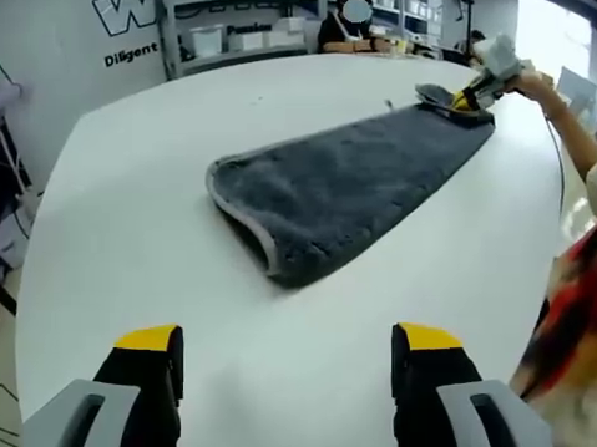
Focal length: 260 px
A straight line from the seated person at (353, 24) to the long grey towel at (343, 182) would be 167.5 centimeters long.
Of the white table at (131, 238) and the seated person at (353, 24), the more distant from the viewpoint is the seated person.
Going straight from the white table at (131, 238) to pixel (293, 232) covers 16.6 centimeters.
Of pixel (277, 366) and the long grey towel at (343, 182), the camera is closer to pixel (277, 366).
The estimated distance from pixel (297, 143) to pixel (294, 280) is 17.8 centimeters.
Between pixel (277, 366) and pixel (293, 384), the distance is 1.5 centimeters.
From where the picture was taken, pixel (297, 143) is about 30.5 centimeters away.
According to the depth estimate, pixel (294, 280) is 19.2 centimeters from the camera.
